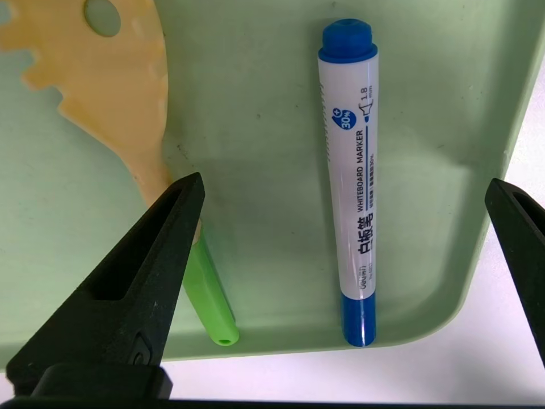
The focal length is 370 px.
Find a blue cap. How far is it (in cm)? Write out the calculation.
Position in the image: (348, 47)
Opposite edges: (322, 41), (372, 41)
Size in the image = 372 - 322 = 50 px
Physical size ~ 1.3 cm
Depth = focal length * physical size / size in the image = 370 * 1.3 / 50 = 9.6 cm
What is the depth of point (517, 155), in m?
0.135
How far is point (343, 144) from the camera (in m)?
0.109
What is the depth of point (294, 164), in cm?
13.1
